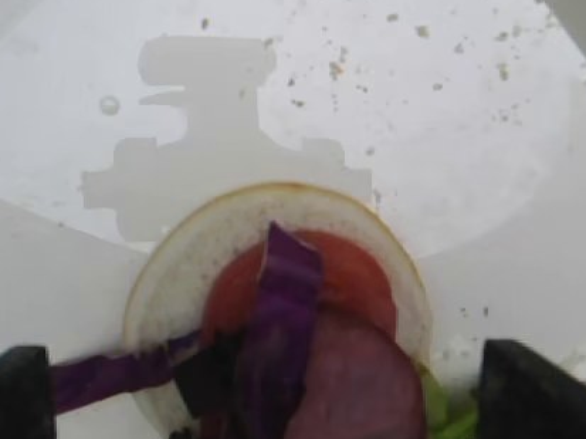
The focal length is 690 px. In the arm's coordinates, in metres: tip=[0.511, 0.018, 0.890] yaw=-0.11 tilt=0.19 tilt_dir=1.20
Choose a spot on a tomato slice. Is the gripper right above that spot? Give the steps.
Tomato slice: pixel (355, 276)
Spot straight below the gripper: (251, 286)
Error right in the picture: about 0.030 m
Error up in the picture: about 0.000 m
Picture right, in the arm's axes = (cos(yaw), sin(yaw)) = (cos(-0.11), sin(-0.11)) = (0.994, -0.110)
Picture up, in the arm's axes = (-sin(yaw), cos(yaw)) = (0.110, 0.994)
Move = error right * picture right + error up * picture up = 0.030 * (0.994, -0.110) + 0.000 * (0.110, 0.994) = (0.030, -0.003) m
New position = tip + move = (0.511, 0.018) + (0.030, -0.003) = (0.541, 0.015) m
Length of the move = sqrt(0.030^2 + (-0.003)^2) = 0.030 m
Lined up (within 0.02 m)? 0.030 >= 0.02, so no
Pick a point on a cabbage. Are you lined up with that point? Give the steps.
Cabbage: pixel (247, 398)
Spot straight below the gripper: (251, 286)
Error right in the picture: about -0.002 m
Error up in the picture: about -0.026 m
Picture right, in the arm's axes = (cos(yaw), sin(yaw)) = (cos(-0.11), sin(-0.11)) = (0.994, -0.110)
Picture up, in the arm's axes = (-sin(yaw), cos(yaw)) = (0.110, 0.994)
Move = error right * picture right + error up * picture up = -0.002 * (0.994, -0.110) + (-0.026) * (0.110, 0.994) = (-0.005, -0.026) m
New position = tip + move = (0.511, 0.018) + (-0.005, -0.026) = (0.506, -0.008) m
Length of the move = sqrt((-0.005)^2 + (-0.026)^2) = 0.026 m
Lined up (within 0.02 m)? 0.026 >= 0.02, so no
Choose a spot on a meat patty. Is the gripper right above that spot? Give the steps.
Meat patty: pixel (354, 414)
Spot straight below the gripper: (251, 286)
Error right in the picture: about 0.028 m
Error up in the picture: about -0.035 m
Picture right, in the arm's axes = (cos(yaw), sin(yaw)) = (cos(-0.11), sin(-0.11)) = (0.994, -0.110)
Picture up, in the arm's axes = (-sin(yaw), cos(yaw)) = (0.110, 0.994)
Move = error right * picture right + error up * picture up = 0.028 * (0.994, -0.110) + (-0.035) * (0.110, 0.994) = (0.024, -0.038) m
New position = tip + move = (0.511, 0.018) + (0.024, -0.038) = (0.535, -0.020) m
Length of the move = sqrt(0.024^2 + (-0.038)^2) = 0.045 m
Lined up (within 0.02 m)? 0.045 >= 0.02, so no
